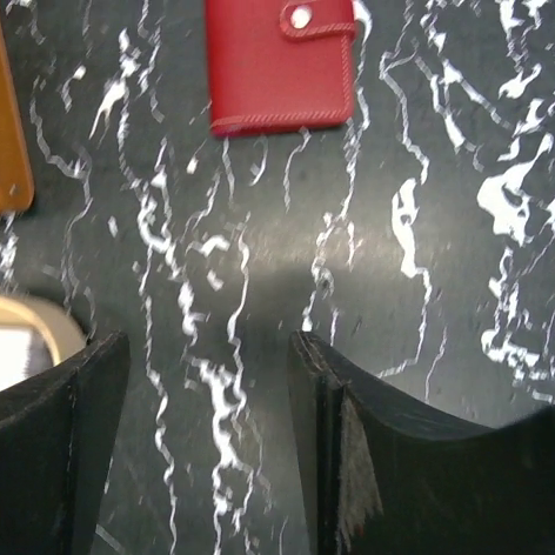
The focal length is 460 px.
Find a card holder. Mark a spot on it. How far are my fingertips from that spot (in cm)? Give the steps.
Where the fingertips would meet: pixel (207, 338), depth ≈ 14.9 cm
Card holder: pixel (280, 65), depth ≈ 24.3 cm
Forward = object depth − fingertip depth = 24.3 − 14.9 = 9.4 cm
Right of the fingertips ≈ 3.3 cm
Down from the fingertips ≈ -13.4 cm
Distance = √(forward² + right² + down²) = √(9.4² + 3.3² + (-13.4)²) = 16.7 cm
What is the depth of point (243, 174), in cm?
26.5
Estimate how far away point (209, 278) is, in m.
0.269
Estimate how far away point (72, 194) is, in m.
0.279
